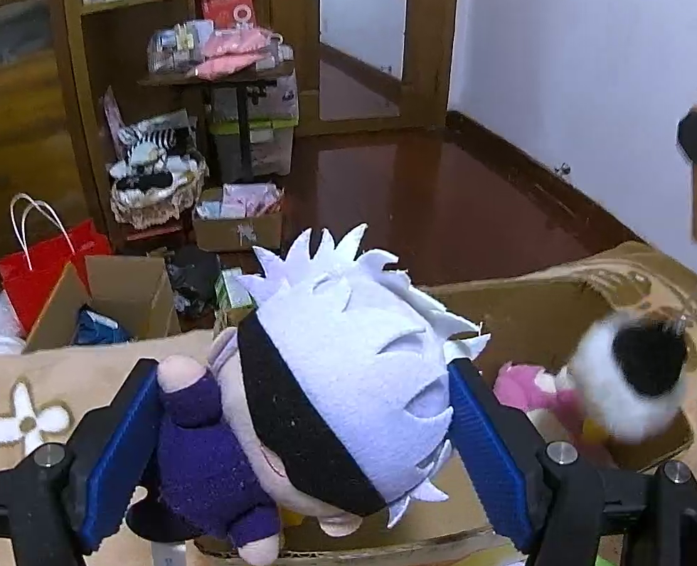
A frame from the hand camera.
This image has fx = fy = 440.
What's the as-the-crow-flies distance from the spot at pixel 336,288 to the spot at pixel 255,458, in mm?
48 millimetres
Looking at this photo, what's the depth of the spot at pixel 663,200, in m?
1.066 metres
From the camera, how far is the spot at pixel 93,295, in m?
0.733 metres
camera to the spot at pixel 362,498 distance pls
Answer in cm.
9.6 centimetres
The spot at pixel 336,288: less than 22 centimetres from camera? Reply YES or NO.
YES
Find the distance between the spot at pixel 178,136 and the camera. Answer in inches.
46.6 inches
